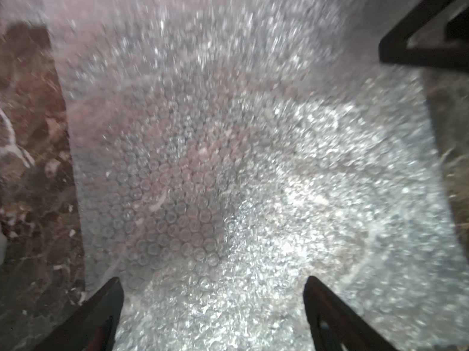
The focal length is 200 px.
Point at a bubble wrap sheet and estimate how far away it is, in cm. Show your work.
Location: (253, 152)
Opposite edges: (76, 184), (438, 165)
Apparent span = sqrt((438 - 76)^2 + (184 - 165)^2) = 362 px
Real span: about 32.6 cm
Distance = focal length * real span / apparent span = 200 * 32.6 / 362 = 18.0 cm
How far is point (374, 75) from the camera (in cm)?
19.0
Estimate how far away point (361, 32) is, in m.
0.194
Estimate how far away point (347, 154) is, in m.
0.181
